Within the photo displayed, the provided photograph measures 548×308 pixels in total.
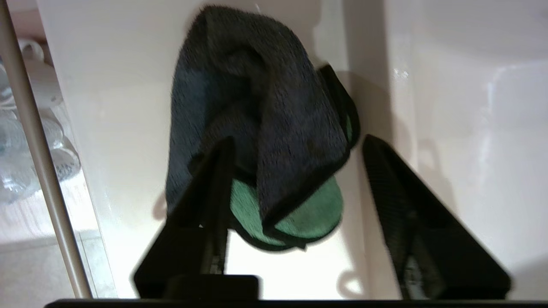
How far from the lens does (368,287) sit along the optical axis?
0.251m

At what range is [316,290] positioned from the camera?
25.8 cm

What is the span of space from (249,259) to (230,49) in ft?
0.596

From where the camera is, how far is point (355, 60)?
204 millimetres

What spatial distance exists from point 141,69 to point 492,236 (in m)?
0.386

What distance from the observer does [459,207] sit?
0.295 metres

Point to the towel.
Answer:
(265, 107)

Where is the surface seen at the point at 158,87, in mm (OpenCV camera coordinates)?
(-89, -54, 212)

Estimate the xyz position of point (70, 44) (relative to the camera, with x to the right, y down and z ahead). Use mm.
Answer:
(-149, -83, 200)

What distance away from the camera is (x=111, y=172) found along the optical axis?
0.217 meters

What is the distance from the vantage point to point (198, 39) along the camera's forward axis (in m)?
0.143

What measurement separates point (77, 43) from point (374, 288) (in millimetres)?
306

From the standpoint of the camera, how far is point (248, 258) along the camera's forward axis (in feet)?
0.809

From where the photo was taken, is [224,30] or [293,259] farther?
[293,259]

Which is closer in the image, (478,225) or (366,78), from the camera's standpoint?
(366,78)

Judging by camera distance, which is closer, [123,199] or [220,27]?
[220,27]

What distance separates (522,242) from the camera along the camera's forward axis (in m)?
0.307

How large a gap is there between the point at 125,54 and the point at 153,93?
0.112 feet
